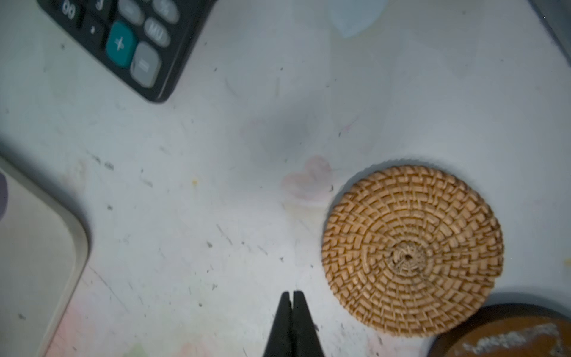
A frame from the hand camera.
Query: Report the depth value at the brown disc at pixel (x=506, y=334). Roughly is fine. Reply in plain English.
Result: 121mm or so.
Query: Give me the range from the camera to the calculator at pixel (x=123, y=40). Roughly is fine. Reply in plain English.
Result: I'd say 130mm.
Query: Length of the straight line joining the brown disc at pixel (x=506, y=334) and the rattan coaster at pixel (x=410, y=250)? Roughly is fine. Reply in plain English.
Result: Somewhere around 70mm.
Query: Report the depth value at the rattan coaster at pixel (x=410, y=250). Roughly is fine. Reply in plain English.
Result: Roughly 131mm from the viewpoint.
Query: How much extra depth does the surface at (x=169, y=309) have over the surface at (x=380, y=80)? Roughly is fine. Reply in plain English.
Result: Something like 42mm.
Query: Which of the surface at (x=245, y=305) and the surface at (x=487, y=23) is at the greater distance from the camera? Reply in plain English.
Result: The surface at (x=245, y=305) is deeper.
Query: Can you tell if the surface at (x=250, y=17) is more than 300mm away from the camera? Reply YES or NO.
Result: NO
